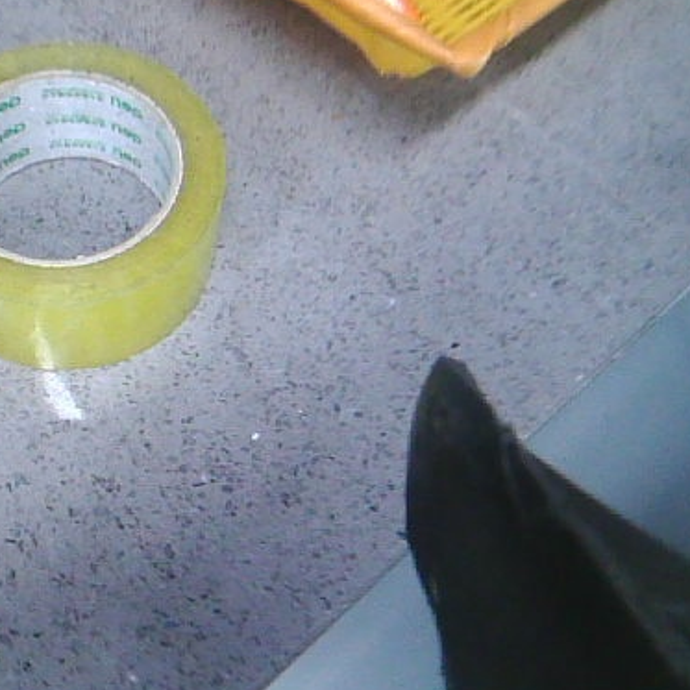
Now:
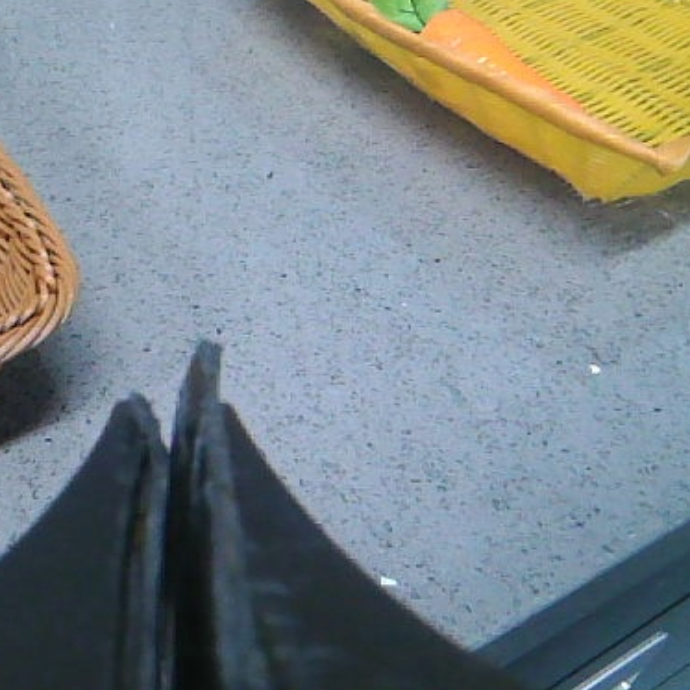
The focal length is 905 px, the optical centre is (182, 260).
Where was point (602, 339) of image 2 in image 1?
[398, 259]
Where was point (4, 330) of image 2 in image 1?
out of view
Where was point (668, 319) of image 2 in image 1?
[469, 221]
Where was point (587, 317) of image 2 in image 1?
[383, 231]
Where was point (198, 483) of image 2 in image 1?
on the gripper
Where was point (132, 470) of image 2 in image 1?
on the gripper
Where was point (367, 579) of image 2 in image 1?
on the gripper
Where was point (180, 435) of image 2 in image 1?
on the gripper
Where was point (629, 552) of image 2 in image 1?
hidden
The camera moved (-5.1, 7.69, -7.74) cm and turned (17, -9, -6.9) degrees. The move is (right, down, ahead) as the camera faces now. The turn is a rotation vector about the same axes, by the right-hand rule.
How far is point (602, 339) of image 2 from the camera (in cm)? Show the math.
Match in image 1: (398, 259)
Lens distortion: small
Corrected for the turn = (398, 259) rotated by (-17, 9, 6.9) degrees = (553, 582)
Parallax in y = 582 - 339 = 243 px
Pixels from centre = 582 - 260 = 322 px
Depth = (focal length * move down - pixels from centre * move ahead) / parallax = (905 * 7.69 - 322 * (-7.74)) / 243 = (6959.45 - (-2492.28)) / 243 = 9451.73 / 243 = 38.9 cm
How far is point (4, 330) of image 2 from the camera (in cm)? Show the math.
Match in image 1: out of view, so can't triangulate
Depth ~ 30.5 cm
